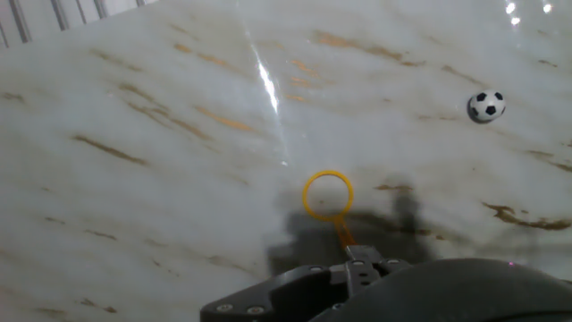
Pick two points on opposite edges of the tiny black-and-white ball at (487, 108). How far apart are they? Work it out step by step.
Actual span: about 3.2 cm
Opposite edges: (480, 93), (493, 119)
Apparent span = sqrt((493 - 480)^2 + (119 - 93)^2) = 29 px
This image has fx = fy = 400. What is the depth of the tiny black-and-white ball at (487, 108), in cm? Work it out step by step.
Depth = focal length * actual span / apparent span = 400 * 3.2 / 29 = 44.1 cm
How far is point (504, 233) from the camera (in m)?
0.478
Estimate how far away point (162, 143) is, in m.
0.460
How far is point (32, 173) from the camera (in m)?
0.456
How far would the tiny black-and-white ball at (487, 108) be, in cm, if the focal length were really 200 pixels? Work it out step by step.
Depth = focal length * actual span / apparent span = 200 * 3.2 / 29 = 22.1 cm
